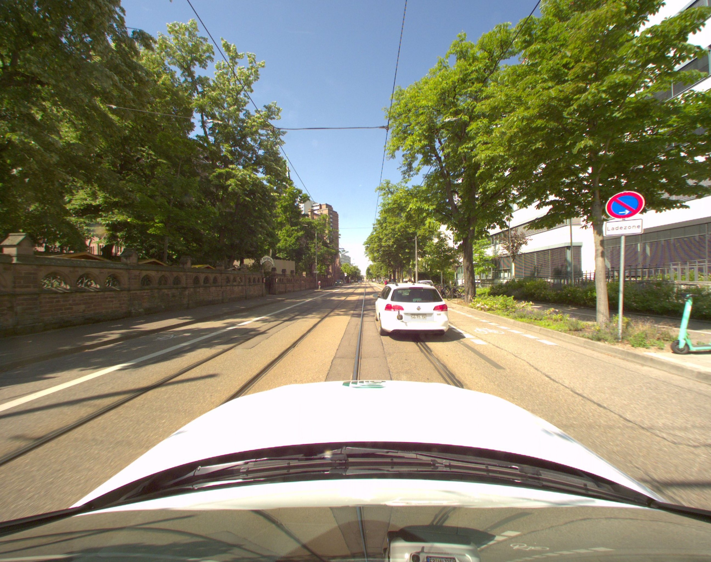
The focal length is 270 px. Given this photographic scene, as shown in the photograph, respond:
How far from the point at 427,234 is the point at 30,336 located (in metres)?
31.8

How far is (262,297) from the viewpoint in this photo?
2429cm

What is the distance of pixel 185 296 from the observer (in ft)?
47.3

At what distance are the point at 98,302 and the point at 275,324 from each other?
21.4 feet

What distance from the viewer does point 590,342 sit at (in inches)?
248

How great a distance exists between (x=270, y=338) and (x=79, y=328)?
22.6 ft

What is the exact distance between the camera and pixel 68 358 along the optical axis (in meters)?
6.11

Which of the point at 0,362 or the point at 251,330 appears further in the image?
the point at 251,330

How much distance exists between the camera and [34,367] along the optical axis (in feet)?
18.1

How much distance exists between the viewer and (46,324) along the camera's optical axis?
26.5 ft

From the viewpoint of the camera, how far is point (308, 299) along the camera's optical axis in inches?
930

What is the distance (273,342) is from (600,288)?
48.4 feet

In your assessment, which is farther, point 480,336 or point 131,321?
point 131,321

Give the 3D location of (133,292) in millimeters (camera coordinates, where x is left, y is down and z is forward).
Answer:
(9518, 548, 11179)

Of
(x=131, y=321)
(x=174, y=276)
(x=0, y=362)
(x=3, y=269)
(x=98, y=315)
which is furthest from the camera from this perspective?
(x=174, y=276)

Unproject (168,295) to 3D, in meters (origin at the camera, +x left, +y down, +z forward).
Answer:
(9.52, 0.79, 13.18)

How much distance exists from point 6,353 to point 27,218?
10.4 meters

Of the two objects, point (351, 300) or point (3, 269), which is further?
point (351, 300)

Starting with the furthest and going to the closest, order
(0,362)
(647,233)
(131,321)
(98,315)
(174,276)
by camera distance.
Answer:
(647,233)
(174,276)
(131,321)
(98,315)
(0,362)

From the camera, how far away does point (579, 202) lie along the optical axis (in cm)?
774

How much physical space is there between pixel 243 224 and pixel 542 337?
23.1 m

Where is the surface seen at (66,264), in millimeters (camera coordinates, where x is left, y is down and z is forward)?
(9610, -468, 8700)

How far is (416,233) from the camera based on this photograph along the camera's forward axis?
33.6 m
